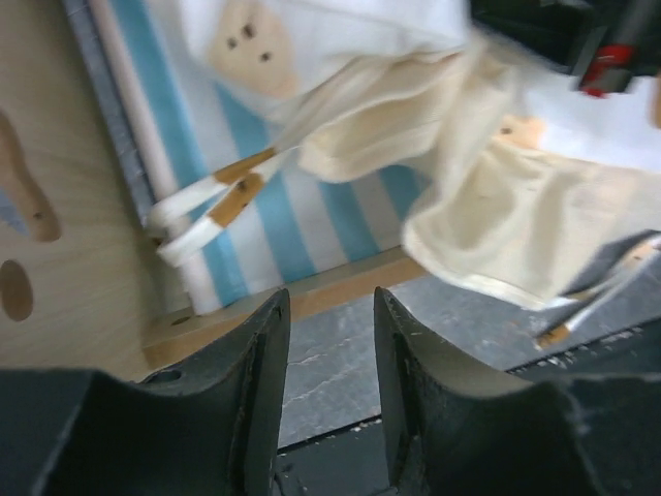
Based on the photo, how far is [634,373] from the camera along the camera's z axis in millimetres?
382

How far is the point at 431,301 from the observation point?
347 millimetres

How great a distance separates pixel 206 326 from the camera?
19.6 cm

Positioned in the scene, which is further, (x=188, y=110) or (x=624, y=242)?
(x=624, y=242)

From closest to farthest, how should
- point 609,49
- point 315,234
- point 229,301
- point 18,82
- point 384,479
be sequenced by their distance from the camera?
1. point 609,49
2. point 18,82
3. point 229,301
4. point 315,234
5. point 384,479

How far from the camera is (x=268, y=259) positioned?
22.9 cm

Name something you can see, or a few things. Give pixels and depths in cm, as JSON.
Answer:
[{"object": "wooden rail", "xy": [341, 284], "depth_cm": 20.3}]

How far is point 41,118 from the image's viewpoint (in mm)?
172

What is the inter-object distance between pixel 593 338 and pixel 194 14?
40.9 cm

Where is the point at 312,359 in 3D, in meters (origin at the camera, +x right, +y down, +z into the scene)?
(-0.020, 0.090, 0.332)

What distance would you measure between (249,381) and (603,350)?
0.406 meters

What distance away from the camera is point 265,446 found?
0.098m

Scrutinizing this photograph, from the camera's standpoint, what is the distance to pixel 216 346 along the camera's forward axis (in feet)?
0.309

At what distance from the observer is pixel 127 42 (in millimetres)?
209

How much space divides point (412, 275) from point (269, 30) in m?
0.131

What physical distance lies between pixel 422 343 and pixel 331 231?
0.150 metres

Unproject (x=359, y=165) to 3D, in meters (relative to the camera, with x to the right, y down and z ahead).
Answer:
(0.009, -0.031, 0.153)

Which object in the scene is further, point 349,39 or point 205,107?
point 205,107
